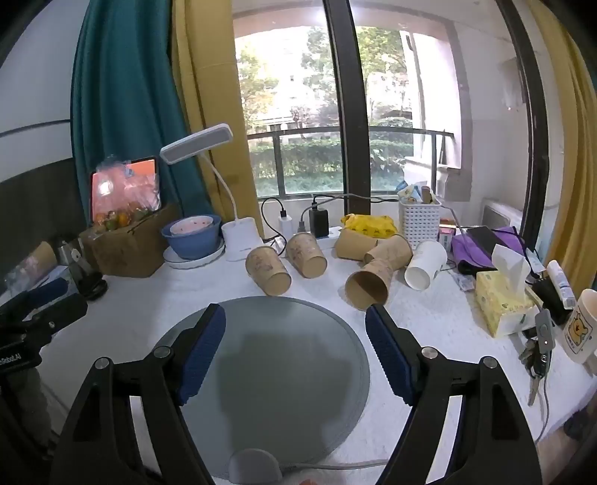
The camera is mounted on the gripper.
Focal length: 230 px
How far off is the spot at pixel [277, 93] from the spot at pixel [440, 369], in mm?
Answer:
around 1963 millimeters
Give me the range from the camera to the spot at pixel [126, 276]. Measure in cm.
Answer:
around 48.8 centimeters
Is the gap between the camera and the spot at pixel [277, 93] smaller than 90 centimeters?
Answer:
nope
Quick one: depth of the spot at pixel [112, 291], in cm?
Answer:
around 42.7 centimeters
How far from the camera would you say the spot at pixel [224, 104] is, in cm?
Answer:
around 49.4 centimeters
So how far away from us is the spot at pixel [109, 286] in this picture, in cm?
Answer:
around 44.7 centimeters
